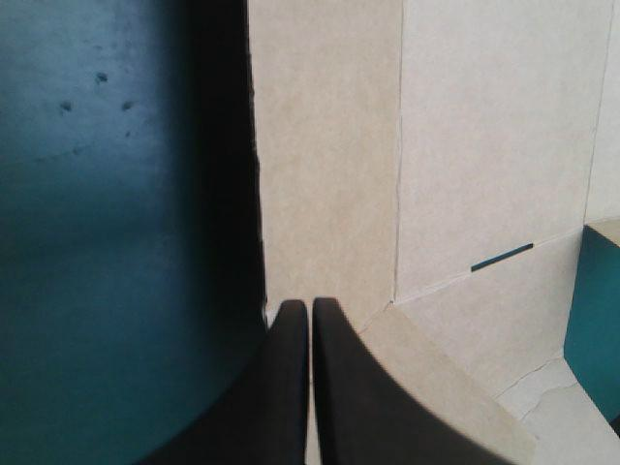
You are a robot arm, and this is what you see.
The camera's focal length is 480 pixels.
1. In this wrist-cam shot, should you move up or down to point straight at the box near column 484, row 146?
Up.
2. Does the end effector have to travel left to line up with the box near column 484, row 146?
No.
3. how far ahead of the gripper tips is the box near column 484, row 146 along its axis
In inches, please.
6.1 in.
